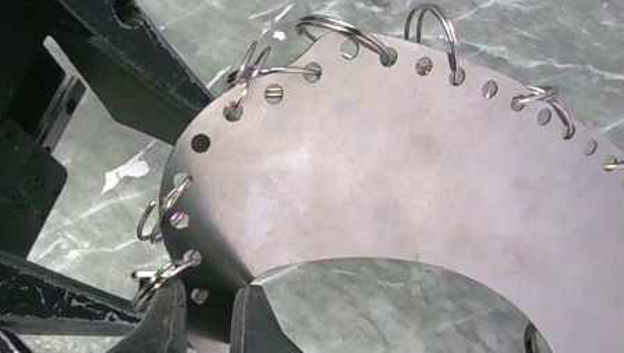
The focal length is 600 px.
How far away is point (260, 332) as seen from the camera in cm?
10.2

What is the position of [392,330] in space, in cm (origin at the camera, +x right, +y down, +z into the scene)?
(4.9, 9.6, 37.8)

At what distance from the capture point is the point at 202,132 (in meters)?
0.129

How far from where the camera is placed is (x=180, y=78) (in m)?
0.175

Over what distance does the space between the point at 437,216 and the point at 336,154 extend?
33 millimetres

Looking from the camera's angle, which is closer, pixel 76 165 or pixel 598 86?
pixel 76 165

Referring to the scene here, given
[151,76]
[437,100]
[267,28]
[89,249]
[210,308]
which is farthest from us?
[267,28]

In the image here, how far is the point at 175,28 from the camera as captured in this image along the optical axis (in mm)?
391

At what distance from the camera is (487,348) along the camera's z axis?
1.256ft

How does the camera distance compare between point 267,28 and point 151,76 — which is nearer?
point 151,76

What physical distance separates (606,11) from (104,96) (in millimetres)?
358

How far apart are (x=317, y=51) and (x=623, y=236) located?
0.339 ft

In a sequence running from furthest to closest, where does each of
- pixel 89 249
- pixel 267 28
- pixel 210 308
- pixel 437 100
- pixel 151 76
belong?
1. pixel 267 28
2. pixel 89 249
3. pixel 151 76
4. pixel 437 100
5. pixel 210 308

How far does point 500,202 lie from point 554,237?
0.069ft

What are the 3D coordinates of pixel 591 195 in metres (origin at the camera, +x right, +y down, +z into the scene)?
(0.073, 0.005, 0.168)

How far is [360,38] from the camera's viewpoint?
135 millimetres

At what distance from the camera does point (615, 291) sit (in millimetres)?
179

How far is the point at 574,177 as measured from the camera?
0.165 meters

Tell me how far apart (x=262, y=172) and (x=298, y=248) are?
0.070 ft

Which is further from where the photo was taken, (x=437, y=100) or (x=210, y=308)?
(x=437, y=100)

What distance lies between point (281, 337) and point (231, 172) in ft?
0.149

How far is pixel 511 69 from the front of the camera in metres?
0.411

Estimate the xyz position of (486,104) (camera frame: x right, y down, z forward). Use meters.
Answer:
(0.041, -0.017, 0.151)
